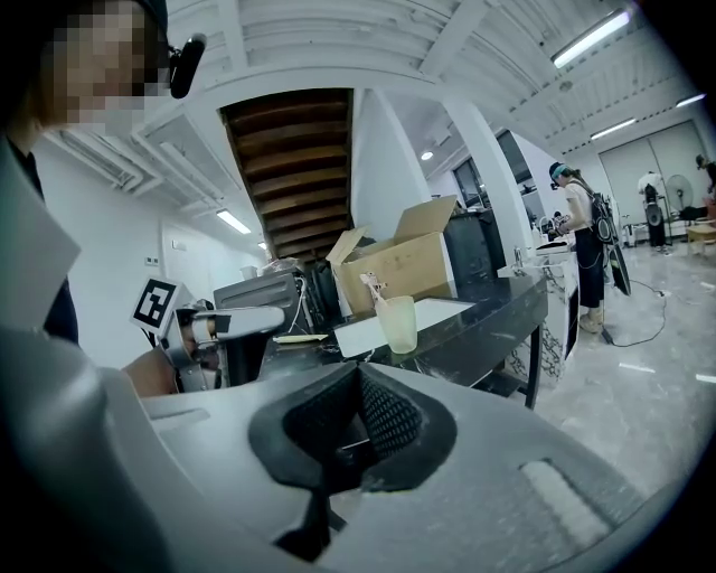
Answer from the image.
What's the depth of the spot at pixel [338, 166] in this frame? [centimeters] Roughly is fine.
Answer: 179 cm
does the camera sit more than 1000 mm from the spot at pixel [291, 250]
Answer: yes
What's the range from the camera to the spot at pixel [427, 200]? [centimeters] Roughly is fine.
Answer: 106 cm
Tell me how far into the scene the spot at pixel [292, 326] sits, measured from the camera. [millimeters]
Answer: 880 mm
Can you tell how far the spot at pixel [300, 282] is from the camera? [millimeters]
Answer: 968 mm
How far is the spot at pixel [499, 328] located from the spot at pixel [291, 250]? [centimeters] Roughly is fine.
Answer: 266 cm
